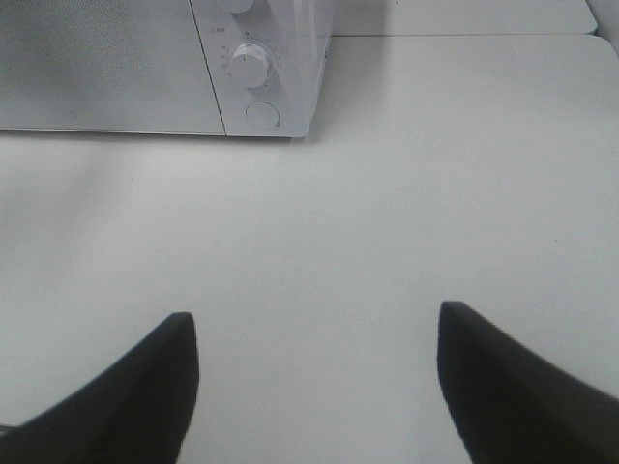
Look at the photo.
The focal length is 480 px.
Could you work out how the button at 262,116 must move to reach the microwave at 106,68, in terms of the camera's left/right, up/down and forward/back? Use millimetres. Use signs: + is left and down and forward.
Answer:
(+151, -43, -20)
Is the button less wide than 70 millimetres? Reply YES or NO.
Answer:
YES
